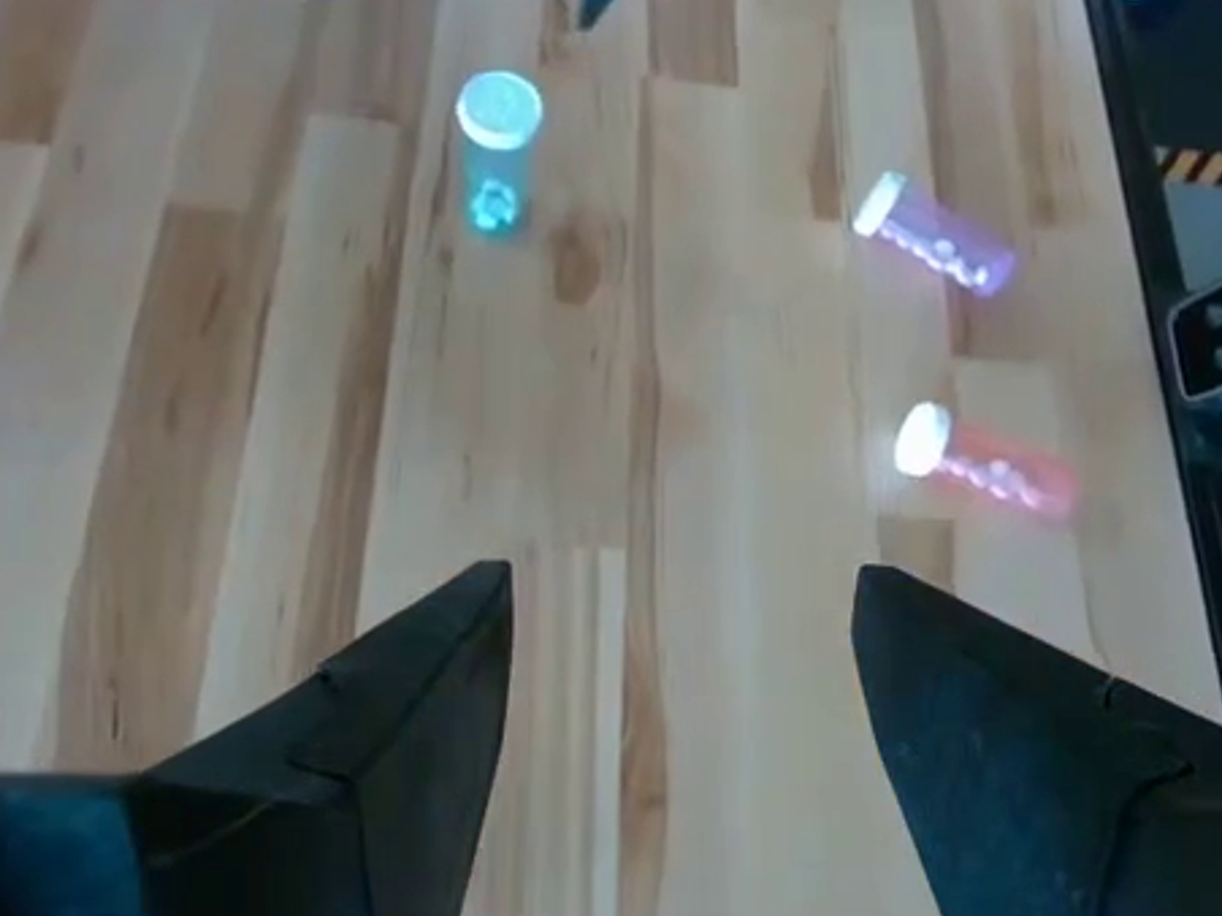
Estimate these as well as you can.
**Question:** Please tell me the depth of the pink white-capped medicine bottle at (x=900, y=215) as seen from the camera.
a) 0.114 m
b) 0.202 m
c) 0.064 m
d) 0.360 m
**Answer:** d

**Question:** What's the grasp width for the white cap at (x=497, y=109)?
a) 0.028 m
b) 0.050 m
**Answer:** a

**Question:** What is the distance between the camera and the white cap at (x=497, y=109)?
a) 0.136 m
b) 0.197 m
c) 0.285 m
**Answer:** c

